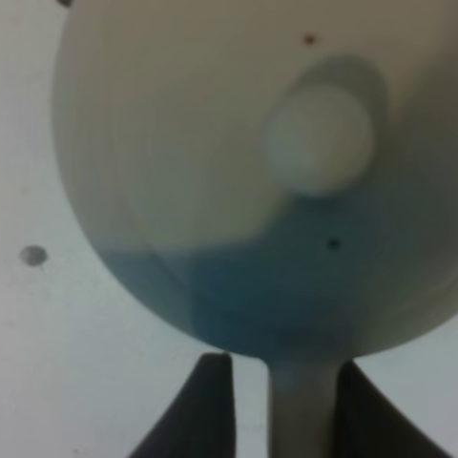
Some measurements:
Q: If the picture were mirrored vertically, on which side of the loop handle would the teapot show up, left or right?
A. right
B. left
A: B
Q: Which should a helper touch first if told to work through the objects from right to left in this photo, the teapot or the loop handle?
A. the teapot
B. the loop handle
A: B
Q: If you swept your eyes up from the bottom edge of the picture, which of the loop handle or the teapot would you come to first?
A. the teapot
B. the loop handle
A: B
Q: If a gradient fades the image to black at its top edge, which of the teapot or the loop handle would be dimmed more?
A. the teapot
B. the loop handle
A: A
